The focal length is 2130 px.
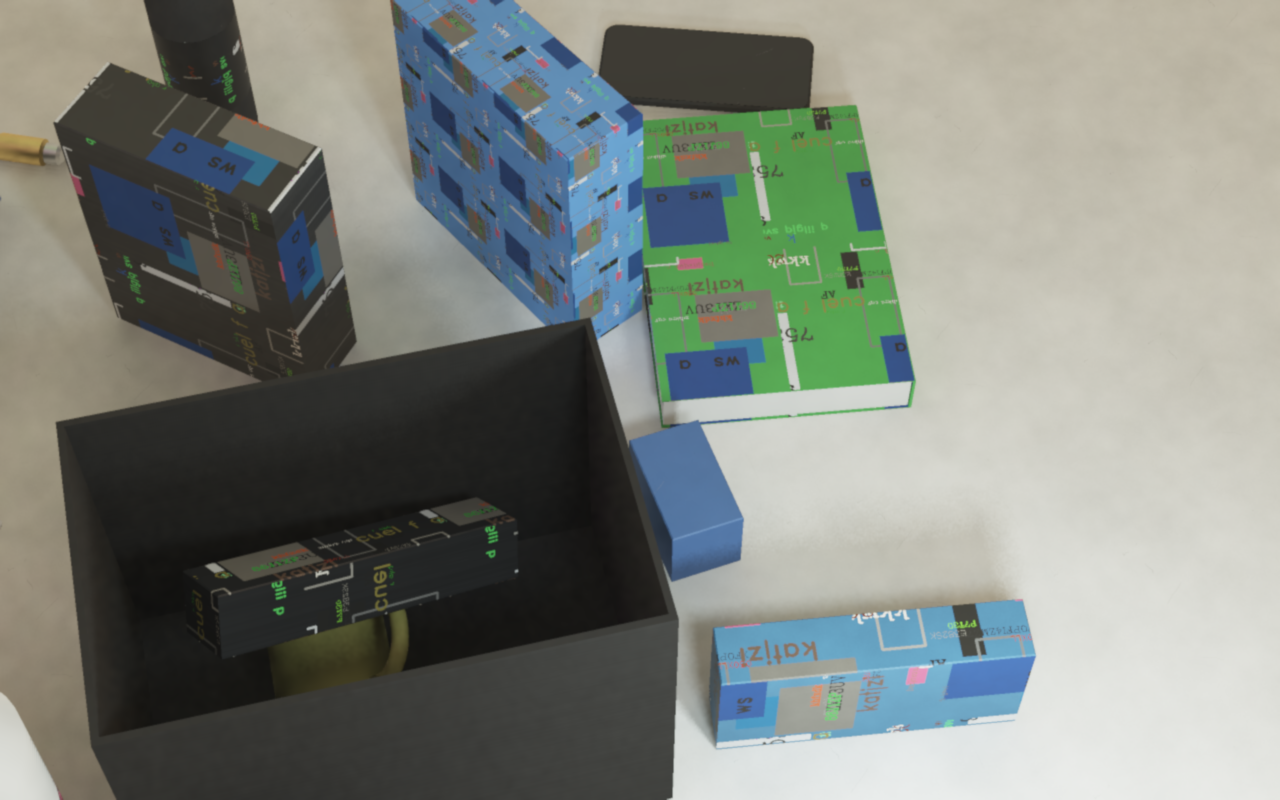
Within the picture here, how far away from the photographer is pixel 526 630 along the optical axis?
4.385 feet

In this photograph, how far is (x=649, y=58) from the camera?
1.610 metres

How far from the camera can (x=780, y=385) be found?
1.409 meters

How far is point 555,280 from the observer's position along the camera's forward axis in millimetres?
1416

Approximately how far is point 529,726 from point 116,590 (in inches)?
10.76

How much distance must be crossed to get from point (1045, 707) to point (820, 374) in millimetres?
265

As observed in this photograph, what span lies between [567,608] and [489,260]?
278 millimetres

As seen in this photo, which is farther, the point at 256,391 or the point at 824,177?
the point at 824,177

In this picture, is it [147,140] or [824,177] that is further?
[824,177]

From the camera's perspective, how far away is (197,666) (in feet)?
4.336

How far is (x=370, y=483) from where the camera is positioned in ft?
4.197

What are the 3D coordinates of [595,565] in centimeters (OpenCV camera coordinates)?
(-2.8, 10.6, 136.3)

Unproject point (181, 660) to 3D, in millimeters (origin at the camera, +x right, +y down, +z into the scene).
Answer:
(-285, 162, 1324)

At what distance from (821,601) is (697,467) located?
11.6 cm

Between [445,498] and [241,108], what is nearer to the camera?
[445,498]

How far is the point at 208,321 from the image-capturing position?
4.654 ft

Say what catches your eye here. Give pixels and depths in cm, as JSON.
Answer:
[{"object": "phone", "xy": [707, 69], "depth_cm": 160.4}, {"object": "box", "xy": [869, 673], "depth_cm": 123.0}]

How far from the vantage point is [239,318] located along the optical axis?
4.575ft
